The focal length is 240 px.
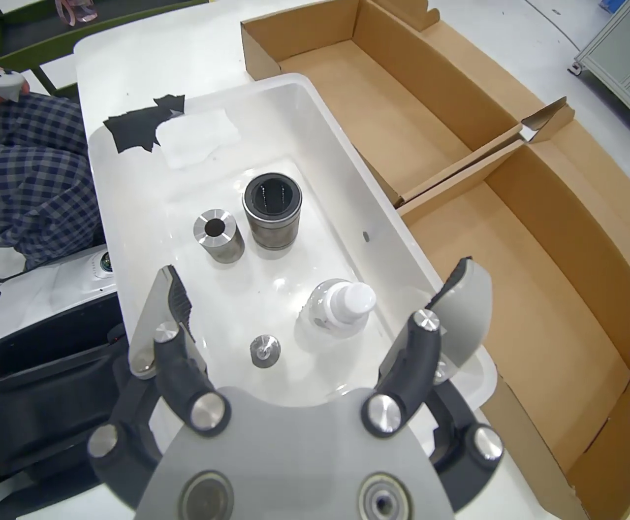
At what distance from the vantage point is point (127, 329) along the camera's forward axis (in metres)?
0.134

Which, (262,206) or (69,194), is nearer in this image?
(262,206)

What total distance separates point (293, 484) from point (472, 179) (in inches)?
12.56

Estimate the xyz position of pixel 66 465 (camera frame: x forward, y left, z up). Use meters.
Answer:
(0.399, 0.469, -0.433)

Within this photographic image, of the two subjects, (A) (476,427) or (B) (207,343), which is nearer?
(A) (476,427)

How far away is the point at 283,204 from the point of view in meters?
0.233

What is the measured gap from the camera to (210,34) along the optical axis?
1.275ft

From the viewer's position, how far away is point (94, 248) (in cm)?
48.9

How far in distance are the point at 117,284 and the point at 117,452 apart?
0.109m

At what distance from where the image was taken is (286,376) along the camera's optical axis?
0.221 meters

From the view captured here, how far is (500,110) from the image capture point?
27.5 cm

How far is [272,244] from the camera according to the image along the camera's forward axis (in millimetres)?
242

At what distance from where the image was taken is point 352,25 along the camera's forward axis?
0.379 m

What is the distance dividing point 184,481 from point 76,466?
687 mm

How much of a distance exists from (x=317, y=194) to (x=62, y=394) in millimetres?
638

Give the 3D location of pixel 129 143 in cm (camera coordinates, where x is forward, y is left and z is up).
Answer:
(20.1, 15.3, 9.1)

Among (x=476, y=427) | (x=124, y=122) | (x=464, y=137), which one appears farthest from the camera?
(x=464, y=137)

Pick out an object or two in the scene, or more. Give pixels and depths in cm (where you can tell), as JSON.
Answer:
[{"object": "short steel bushing", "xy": [217, 237], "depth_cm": 20.9}, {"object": "small steel stud", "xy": [264, 350]}, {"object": "dark ribbed cylindrical bearing", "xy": [272, 208]}, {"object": "translucent white plastic tray", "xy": [312, 94], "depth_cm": 21.4}]
